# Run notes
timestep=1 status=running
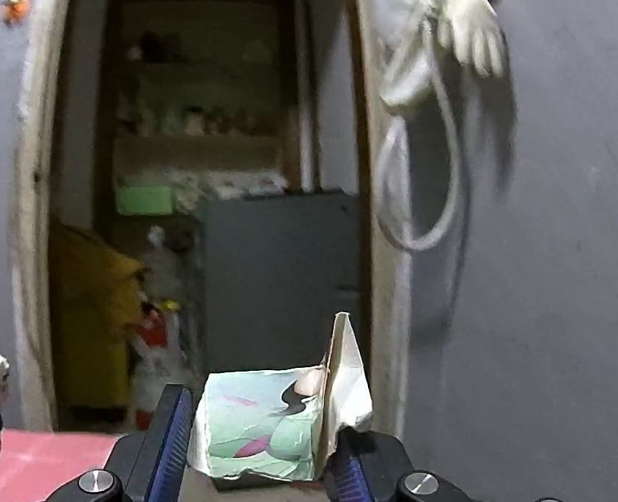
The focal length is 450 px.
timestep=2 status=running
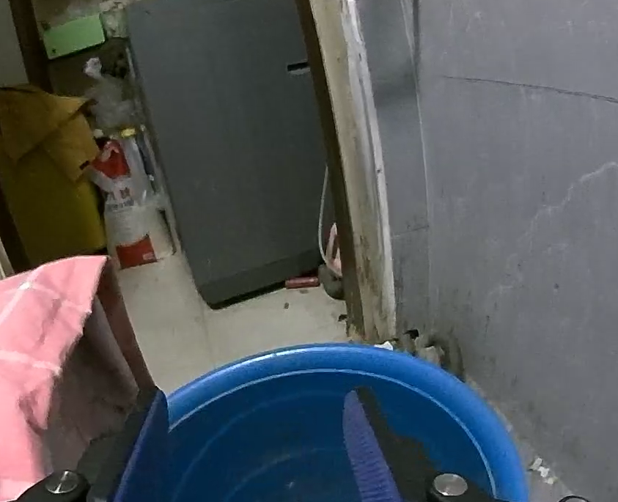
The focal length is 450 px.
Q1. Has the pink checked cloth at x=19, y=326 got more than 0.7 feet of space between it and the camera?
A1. yep

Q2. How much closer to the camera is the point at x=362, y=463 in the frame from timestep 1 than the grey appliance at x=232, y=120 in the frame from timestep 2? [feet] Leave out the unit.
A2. 3

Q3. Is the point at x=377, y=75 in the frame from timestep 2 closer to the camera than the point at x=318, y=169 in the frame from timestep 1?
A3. yep

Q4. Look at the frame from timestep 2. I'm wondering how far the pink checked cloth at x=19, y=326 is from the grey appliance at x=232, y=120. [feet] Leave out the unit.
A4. 3

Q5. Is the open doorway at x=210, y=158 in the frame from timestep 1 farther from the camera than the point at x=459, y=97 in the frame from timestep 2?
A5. yep

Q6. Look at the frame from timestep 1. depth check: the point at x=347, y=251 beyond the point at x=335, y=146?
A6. nope

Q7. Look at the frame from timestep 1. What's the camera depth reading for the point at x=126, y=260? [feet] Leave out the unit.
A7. 5

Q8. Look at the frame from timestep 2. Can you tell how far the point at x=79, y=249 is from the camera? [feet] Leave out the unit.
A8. 5

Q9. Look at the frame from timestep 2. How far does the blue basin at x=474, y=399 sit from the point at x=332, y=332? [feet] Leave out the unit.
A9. 3

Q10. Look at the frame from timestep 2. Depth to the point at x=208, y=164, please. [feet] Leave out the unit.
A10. 4

